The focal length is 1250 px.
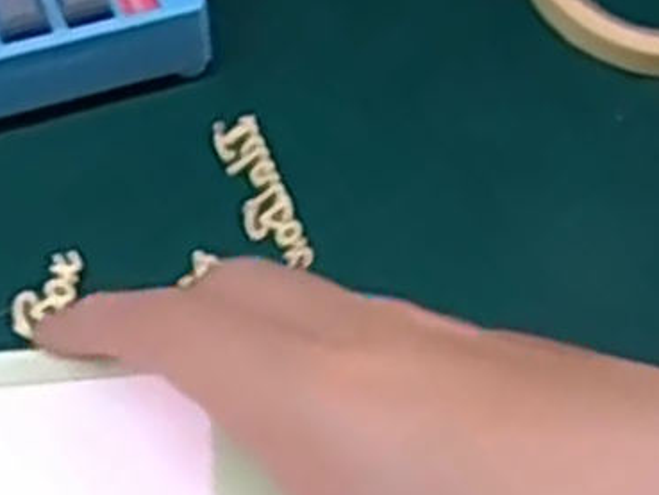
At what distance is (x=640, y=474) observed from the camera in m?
0.209

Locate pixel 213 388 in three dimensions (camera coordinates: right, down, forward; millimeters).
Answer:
(-21, 27, 243)

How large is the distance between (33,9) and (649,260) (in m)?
0.194

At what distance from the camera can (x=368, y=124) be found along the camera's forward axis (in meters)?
0.391

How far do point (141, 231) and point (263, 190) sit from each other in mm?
36

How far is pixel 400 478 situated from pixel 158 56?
0.196 m

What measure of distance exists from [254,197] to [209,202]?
1.3 centimetres

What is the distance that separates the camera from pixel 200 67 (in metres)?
0.395

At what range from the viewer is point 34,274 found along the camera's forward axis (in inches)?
13.82

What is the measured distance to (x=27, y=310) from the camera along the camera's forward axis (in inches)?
13.54

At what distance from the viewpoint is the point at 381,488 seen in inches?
8.80

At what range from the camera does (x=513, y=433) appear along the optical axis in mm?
219

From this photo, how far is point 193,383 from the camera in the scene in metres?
0.246

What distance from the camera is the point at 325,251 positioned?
361 mm

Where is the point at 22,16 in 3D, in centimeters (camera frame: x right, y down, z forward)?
(-8.3, -6.4, 36.7)

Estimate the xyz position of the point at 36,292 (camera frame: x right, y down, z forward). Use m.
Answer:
(-0.075, 0.012, 0.347)
